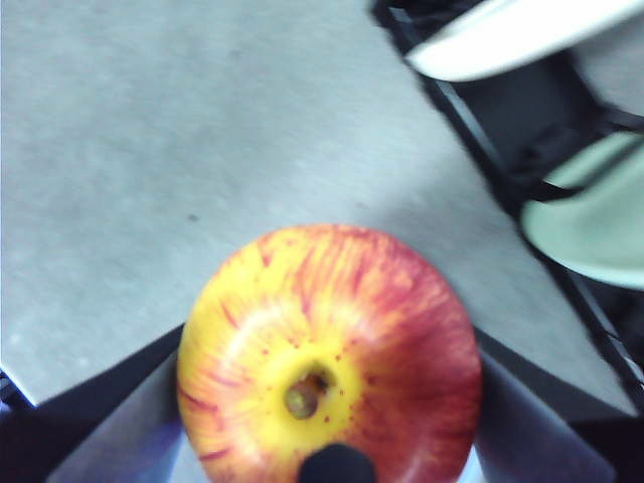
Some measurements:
Question: Camera distance of the spot at pixel (144, 385)?
Answer: 0.092 m.

Question: Depth reading at the spot at pixel (120, 190)?
Answer: About 0.311 m from the camera.

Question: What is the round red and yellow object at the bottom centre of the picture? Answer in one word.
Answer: Apple

Question: Is the distance from the camera to the apple at (330, 353) smaller than the distance from the camera to the spot at pixel (71, 260)? (Y/N)
Answer: Y

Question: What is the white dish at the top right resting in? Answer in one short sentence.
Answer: The white dish is resting in a black rack.

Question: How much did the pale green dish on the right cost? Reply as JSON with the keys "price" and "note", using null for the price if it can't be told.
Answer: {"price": null, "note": "The photo does not show what the dish cost."}

